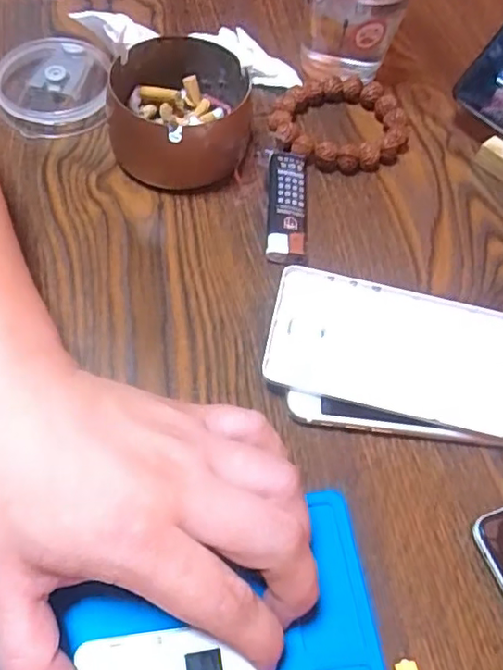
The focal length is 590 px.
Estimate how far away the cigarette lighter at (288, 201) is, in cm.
35.3
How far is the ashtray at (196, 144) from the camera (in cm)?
36.7
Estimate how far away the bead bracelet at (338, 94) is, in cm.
39.1
